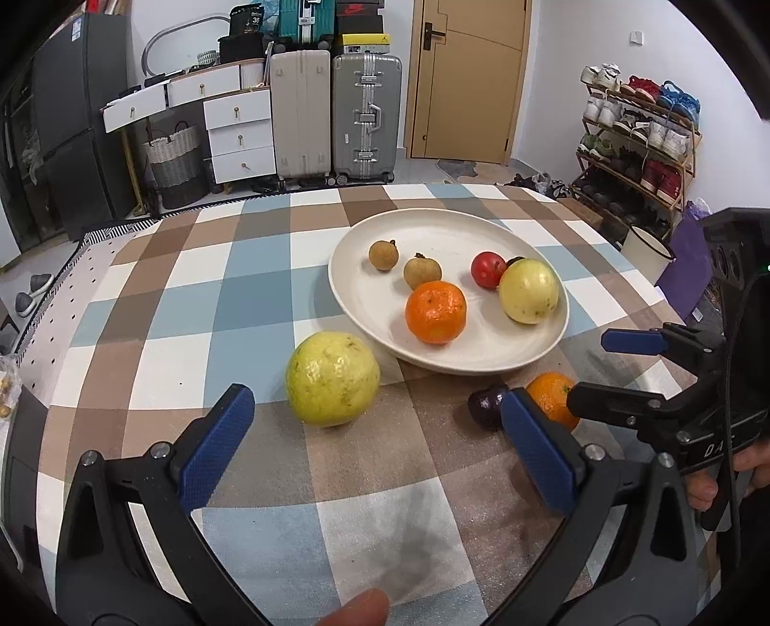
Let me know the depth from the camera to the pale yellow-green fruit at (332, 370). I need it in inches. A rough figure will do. 5in
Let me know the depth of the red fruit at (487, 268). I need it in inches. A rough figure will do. 9in
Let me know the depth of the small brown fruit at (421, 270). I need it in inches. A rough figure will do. 9in
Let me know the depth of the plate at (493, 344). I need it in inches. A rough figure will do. 8in
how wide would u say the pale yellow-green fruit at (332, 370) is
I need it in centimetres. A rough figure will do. 5cm
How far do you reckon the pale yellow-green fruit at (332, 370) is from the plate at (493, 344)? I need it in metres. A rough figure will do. 0.13m
